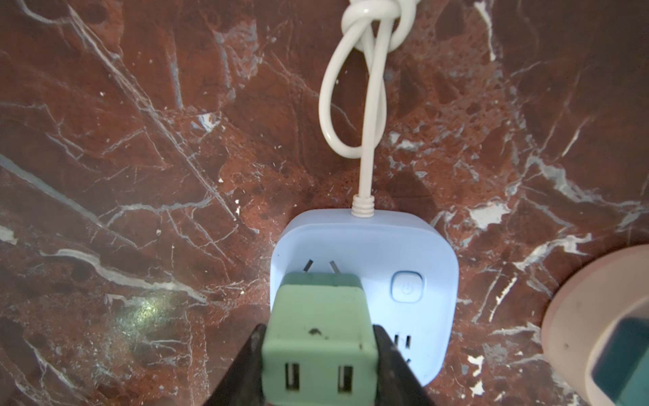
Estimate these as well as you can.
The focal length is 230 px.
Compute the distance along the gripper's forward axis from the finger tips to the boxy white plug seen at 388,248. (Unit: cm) Approximately 3.1cm.
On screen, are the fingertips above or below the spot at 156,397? In the image, the fingertips are above the spot at 156,397.
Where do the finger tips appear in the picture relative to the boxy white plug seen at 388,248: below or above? In the picture, the finger tips are below the boxy white plug seen at 388,248.
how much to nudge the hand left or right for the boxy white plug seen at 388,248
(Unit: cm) Roughly 3.8cm right for the boxy white plug seen at 388,248.
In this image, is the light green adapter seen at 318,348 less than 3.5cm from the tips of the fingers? yes
